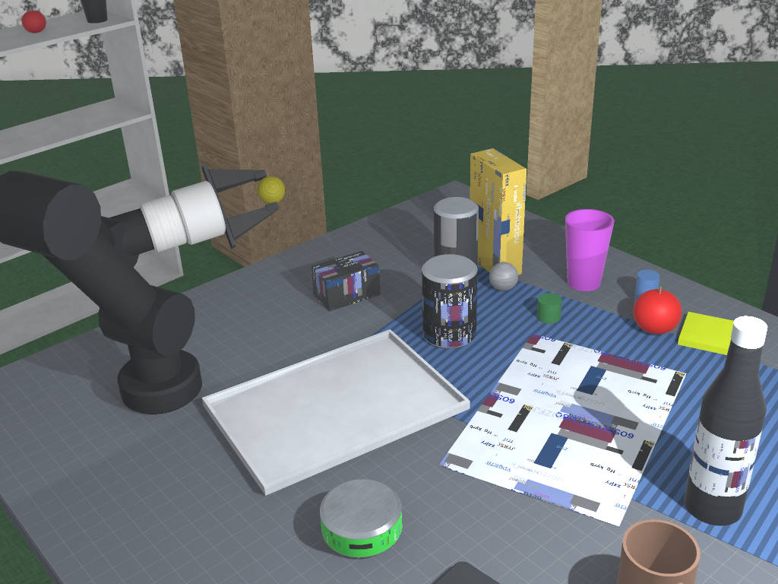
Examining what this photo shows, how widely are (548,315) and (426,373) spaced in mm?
208

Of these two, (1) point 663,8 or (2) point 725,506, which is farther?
(1) point 663,8

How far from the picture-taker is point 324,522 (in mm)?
928

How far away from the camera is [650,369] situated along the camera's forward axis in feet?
3.87

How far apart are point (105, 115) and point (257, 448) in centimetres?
180.8

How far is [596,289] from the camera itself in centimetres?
135.5

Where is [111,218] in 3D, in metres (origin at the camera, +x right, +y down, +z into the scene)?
(-0.375, -0.099, 1.227)

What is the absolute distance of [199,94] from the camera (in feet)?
8.92

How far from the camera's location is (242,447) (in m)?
1.07

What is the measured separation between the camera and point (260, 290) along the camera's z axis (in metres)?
1.39

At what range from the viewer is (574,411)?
1.11m

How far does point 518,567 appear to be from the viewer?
0.91 metres

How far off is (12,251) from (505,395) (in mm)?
1797

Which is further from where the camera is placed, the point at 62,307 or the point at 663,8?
the point at 663,8

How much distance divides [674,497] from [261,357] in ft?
1.84

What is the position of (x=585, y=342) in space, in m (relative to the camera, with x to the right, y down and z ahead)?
(0.267, 0.069, 1.238)

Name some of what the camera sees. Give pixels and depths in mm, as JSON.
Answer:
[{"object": "box", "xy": [498, 207], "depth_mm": 1328}, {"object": "can", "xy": [456, 227], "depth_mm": 1317}]

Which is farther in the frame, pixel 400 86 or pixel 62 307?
pixel 400 86
